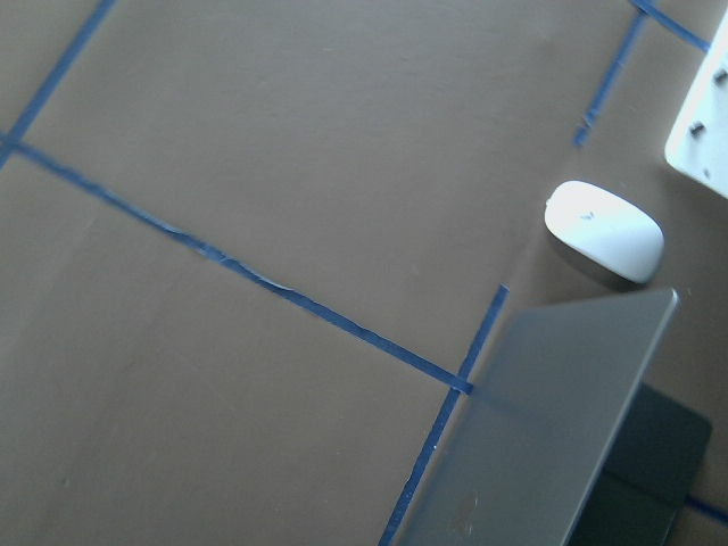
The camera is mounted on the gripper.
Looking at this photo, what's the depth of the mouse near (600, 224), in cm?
Depth: 45.3 centimeters.

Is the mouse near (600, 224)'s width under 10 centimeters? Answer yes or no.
Yes

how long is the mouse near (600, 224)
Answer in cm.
close to 11.2 centimeters

